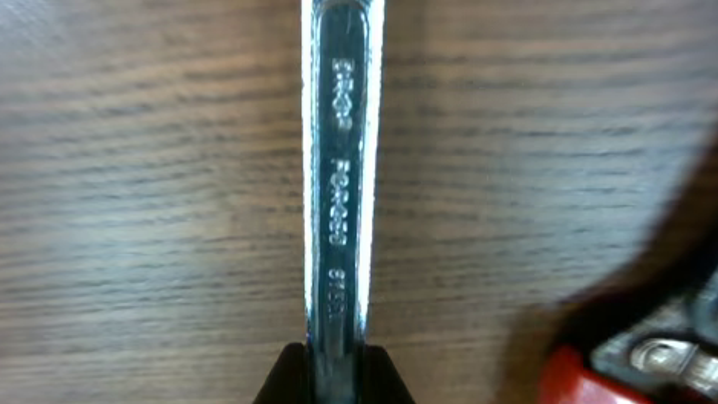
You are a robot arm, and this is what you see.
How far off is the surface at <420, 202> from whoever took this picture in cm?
That's 8.7 centimetres.
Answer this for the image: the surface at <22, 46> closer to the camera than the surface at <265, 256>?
Yes
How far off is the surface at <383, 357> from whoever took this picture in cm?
Estimated at 8.6 centimetres.
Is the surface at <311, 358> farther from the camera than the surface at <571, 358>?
No
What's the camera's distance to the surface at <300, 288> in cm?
Its depth is about 9.7 centimetres.
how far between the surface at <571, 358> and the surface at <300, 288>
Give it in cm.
Best guess: 5.5 centimetres.
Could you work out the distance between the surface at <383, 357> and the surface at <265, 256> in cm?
About 2.8 centimetres apart.
